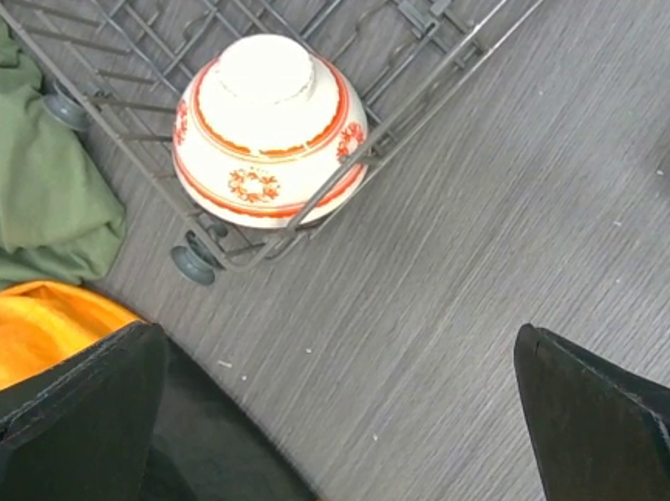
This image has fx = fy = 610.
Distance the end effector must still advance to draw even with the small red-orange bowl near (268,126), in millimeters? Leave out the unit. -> 160
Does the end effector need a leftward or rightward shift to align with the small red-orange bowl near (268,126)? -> left
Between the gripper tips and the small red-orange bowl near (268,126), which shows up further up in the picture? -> the small red-orange bowl near (268,126)
